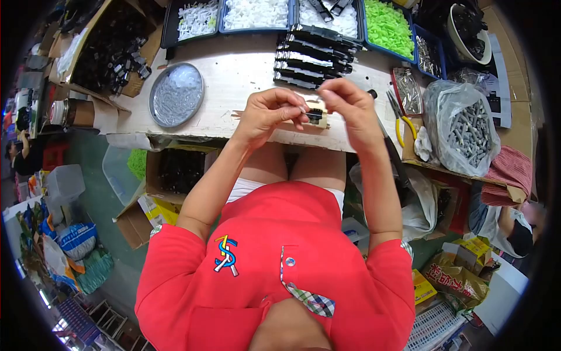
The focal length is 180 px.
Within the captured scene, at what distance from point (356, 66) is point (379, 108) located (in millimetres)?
107

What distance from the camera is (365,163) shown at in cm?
25.2

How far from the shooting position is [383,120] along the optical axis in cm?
33.4

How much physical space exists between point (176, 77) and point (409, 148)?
1.810 feet

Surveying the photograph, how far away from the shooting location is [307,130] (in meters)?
0.340

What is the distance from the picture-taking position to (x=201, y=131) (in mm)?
345

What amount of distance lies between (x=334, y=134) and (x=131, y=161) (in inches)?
50.40

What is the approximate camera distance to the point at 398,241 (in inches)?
9.04

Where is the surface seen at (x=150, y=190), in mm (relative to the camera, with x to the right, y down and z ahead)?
(-551, 90, 655)

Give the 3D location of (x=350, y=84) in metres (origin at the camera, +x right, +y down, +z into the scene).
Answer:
(0.098, -0.111, 0.201)

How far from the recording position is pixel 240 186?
45.6cm

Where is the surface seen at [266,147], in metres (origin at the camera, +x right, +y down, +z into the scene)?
(-0.021, -0.061, 0.482)

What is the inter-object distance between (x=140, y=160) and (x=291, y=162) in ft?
3.323

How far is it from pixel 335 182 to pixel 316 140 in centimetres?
17.5

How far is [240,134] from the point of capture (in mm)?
254

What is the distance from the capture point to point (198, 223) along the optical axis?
29.1 centimetres

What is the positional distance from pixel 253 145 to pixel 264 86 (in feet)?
0.467

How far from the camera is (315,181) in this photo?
47.5cm
